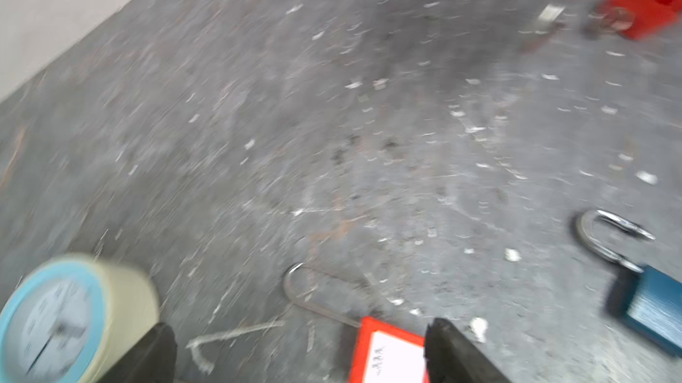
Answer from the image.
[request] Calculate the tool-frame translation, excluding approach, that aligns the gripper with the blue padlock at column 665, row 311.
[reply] 0.207 m right / 0.065 m down.
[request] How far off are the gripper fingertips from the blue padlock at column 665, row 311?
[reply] 0.226 m.
